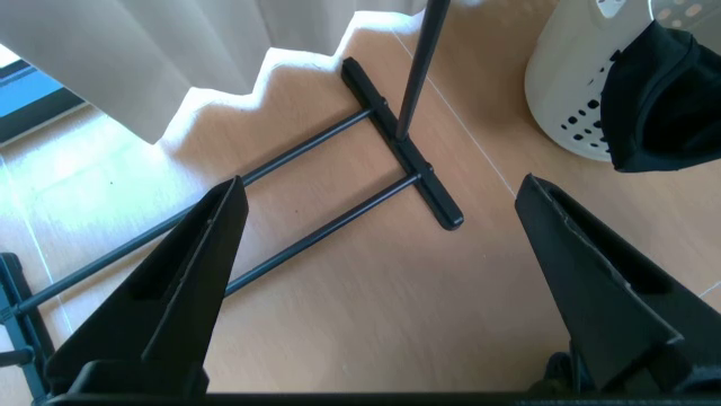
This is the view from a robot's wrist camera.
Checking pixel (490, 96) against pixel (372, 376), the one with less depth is pixel (372, 376).
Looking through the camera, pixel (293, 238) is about 69.0 cm away.
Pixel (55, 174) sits 71.7 cm from the camera.
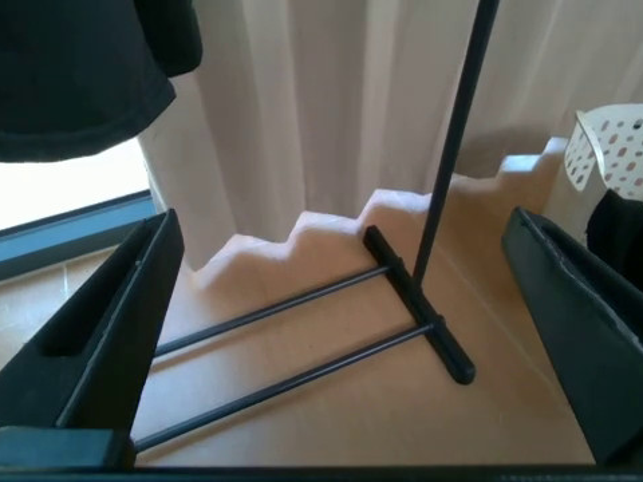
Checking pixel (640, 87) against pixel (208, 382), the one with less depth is pixel (208, 382).
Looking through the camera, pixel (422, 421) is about 77.5 cm away.
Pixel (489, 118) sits 103.3 cm from the camera.
